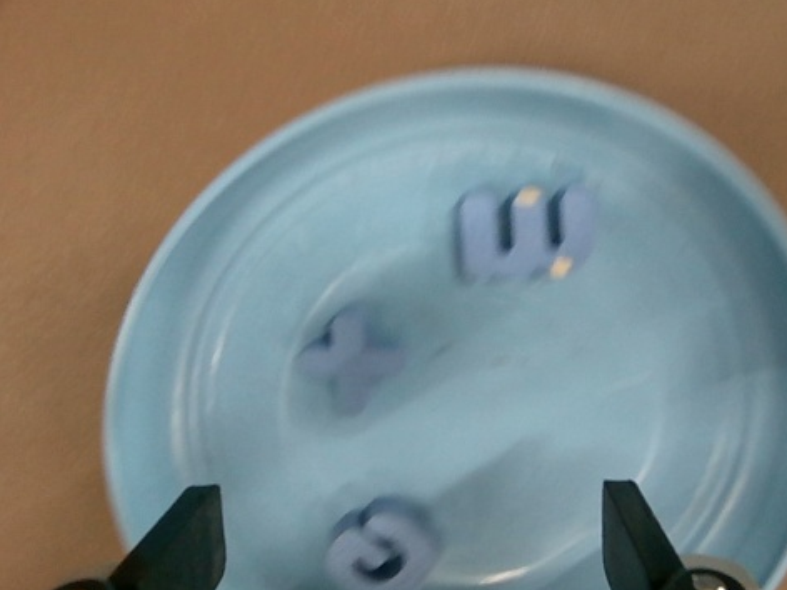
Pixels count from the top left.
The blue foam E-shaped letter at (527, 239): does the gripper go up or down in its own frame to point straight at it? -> up
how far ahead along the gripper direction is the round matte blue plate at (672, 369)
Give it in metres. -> about 0.035 metres
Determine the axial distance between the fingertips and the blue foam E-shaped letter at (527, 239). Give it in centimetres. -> about 2.1 centimetres
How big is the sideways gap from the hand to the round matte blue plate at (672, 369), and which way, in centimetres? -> right: 7.7 centimetres
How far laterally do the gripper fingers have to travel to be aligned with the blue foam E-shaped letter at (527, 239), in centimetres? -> right: 3.1 centimetres
